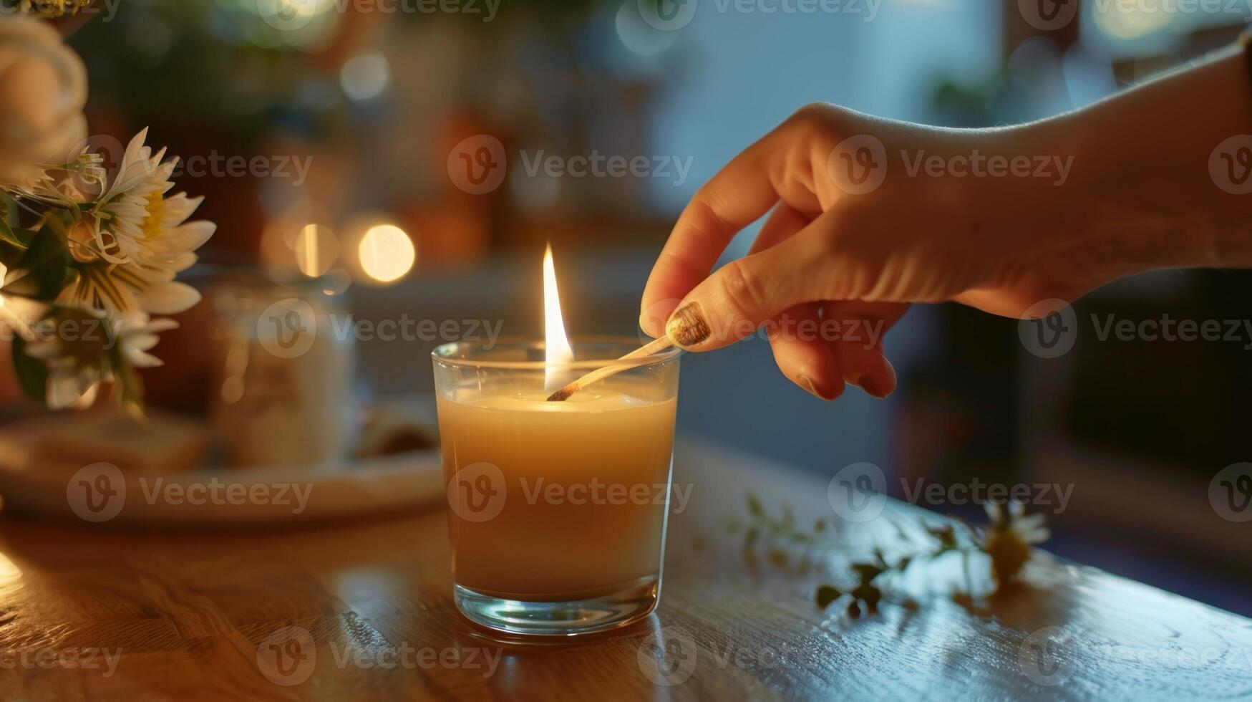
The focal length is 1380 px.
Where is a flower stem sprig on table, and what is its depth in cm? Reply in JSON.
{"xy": [903, 556], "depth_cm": 50.0}
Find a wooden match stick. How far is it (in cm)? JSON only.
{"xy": [613, 367], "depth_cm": 41.6}
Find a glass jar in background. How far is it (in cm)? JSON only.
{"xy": [283, 375], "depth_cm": 62.2}
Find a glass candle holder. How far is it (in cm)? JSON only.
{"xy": [555, 486], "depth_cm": 42.0}
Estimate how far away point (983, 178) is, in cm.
42.6
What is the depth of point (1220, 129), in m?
0.409
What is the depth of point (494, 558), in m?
0.429
